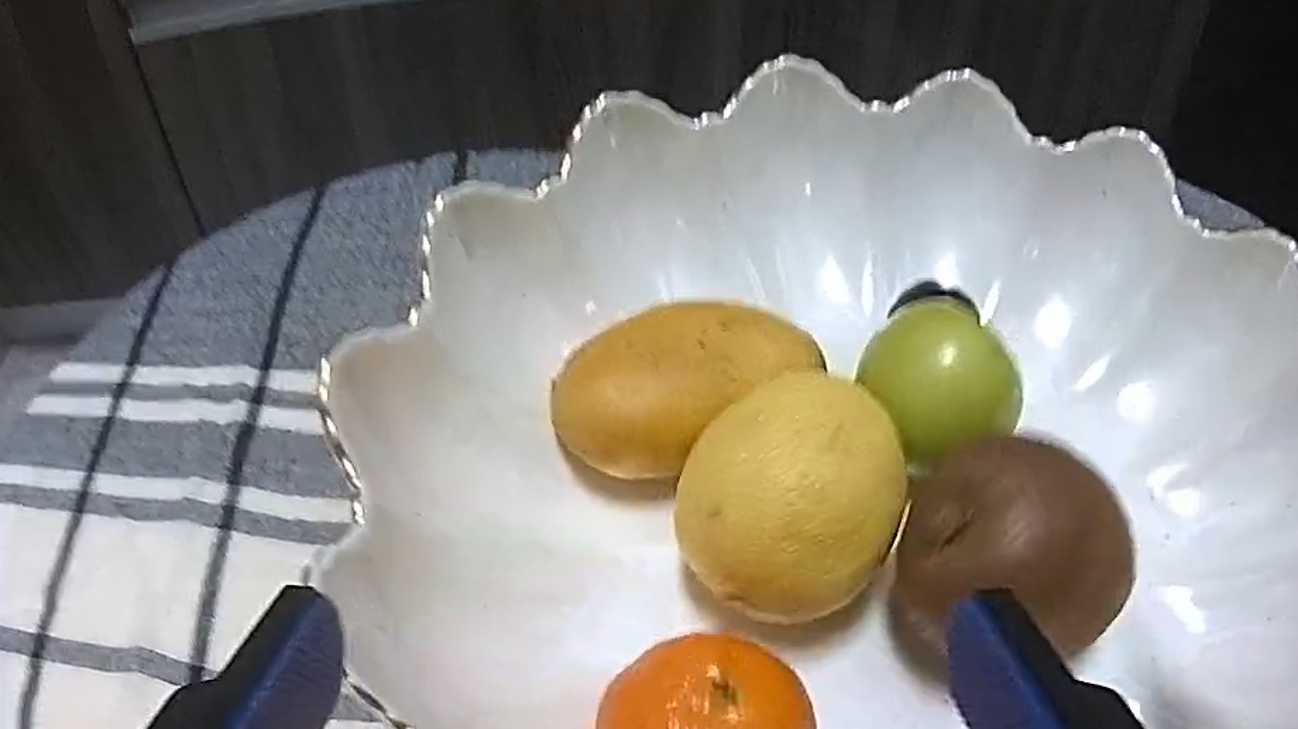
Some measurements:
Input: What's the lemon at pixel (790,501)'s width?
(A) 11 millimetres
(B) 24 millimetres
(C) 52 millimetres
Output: C
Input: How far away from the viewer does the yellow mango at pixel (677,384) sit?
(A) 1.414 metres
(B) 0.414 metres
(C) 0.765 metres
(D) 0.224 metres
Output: D
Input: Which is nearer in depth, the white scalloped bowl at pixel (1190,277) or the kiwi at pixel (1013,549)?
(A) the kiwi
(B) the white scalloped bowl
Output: A
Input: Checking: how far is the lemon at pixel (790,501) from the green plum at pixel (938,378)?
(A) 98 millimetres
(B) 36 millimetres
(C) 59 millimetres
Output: C
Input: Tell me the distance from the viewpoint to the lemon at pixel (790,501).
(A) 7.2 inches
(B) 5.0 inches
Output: A
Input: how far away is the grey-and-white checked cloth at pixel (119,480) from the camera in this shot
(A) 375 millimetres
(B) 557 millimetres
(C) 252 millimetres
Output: C
